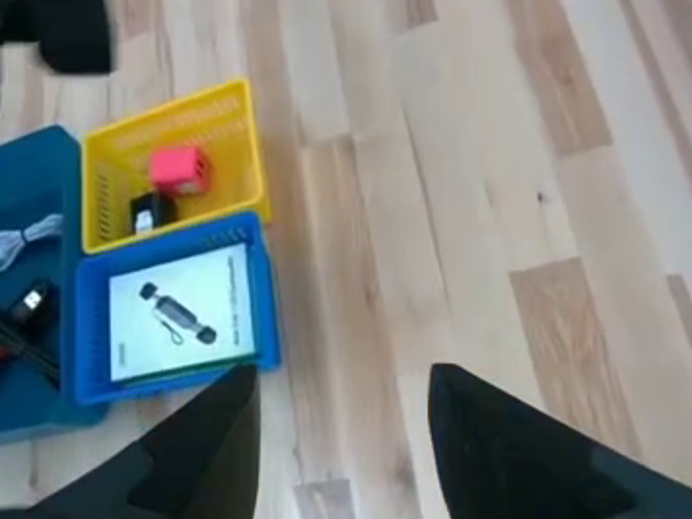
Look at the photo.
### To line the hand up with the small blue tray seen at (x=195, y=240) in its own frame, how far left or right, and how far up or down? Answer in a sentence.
The in-plane displacement from the gripper axis to the small blue tray seen at (x=195, y=240) amounts to 3.3 inches left and 2.9 inches down.

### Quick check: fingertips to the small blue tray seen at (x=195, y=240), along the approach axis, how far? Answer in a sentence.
In the gripper's forward direction, the gap from the tips to the small blue tray seen at (x=195, y=240) measures 14.1 inches.

